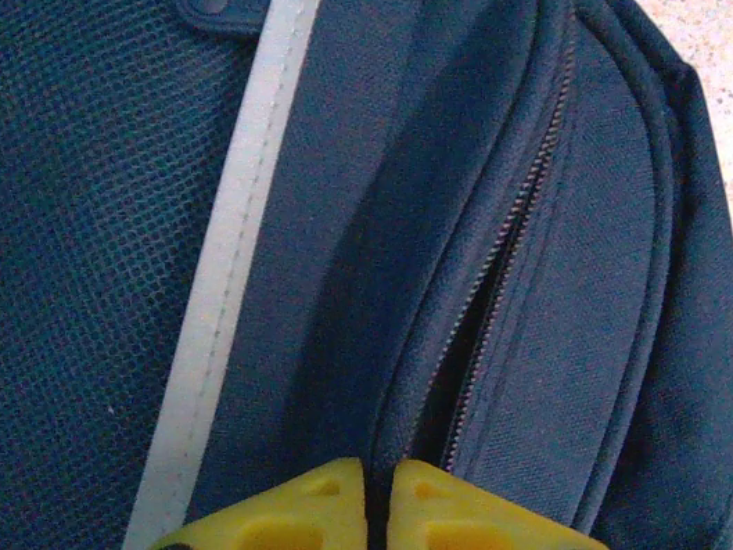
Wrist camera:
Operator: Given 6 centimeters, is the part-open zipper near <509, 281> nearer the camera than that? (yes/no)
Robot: No
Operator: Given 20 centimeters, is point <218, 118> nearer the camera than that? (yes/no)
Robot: Yes
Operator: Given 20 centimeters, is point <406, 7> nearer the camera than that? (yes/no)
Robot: Yes
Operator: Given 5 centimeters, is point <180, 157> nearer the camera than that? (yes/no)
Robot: No
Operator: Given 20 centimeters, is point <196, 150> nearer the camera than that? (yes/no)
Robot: Yes
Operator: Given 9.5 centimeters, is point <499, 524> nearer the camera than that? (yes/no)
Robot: Yes
